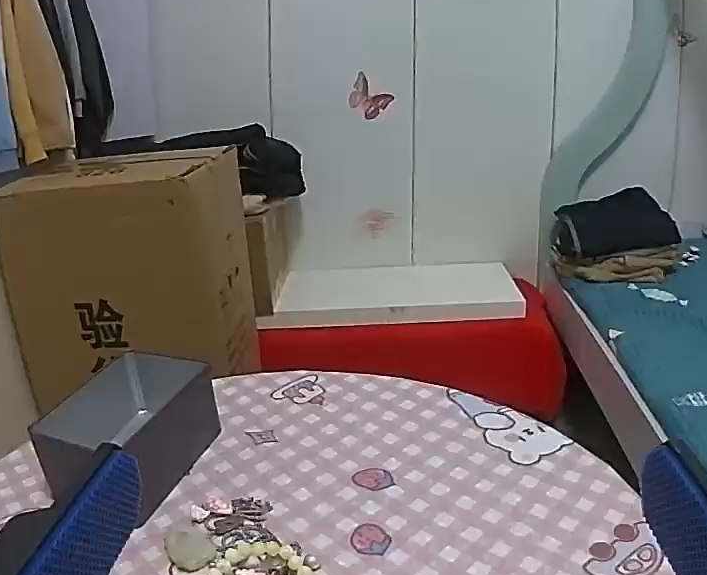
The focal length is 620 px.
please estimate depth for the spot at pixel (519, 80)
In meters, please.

About 1.612 m from the camera.

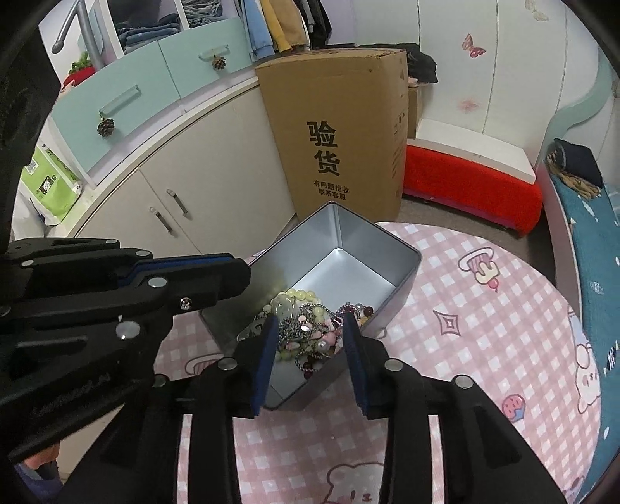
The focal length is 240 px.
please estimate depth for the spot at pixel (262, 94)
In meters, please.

About 0.674 m from the camera.

